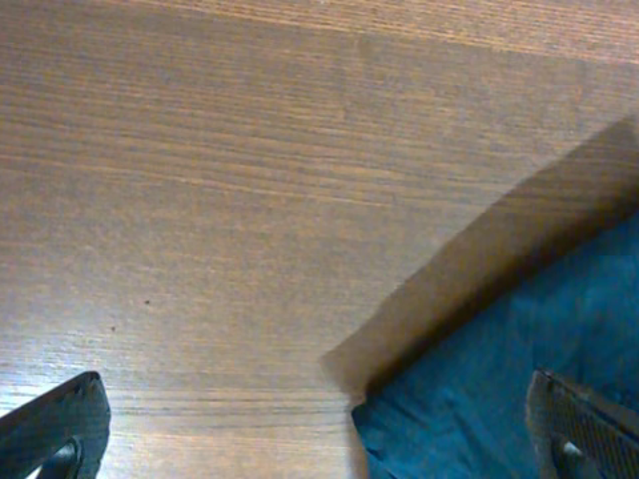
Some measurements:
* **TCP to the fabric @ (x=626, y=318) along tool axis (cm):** 14
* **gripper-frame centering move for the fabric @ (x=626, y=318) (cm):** 18 right, 8 down
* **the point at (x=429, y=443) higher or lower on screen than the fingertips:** lower
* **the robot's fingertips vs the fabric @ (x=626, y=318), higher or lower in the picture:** lower
